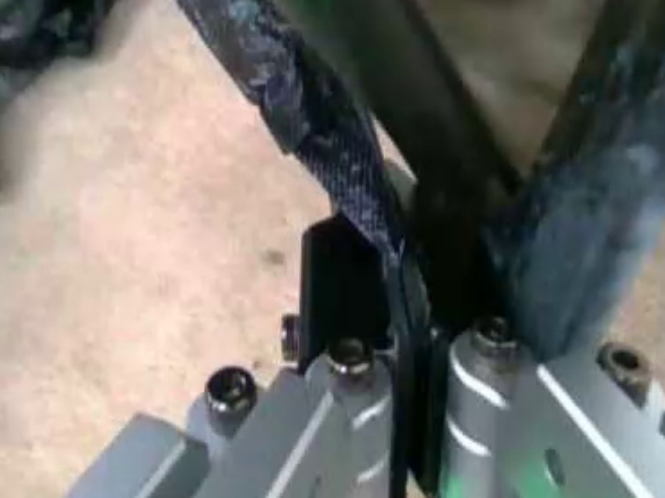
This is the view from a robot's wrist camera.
The camera sees pixel (162, 215) at a depth of 23.3 in.
Seen from the camera, pixel (156, 266) lies at a depth of 22.5 in.
The camera is separated from pixel (60, 457) by 20.0 in.
From the lens, pixel (635, 334) is about 19.6 in away.
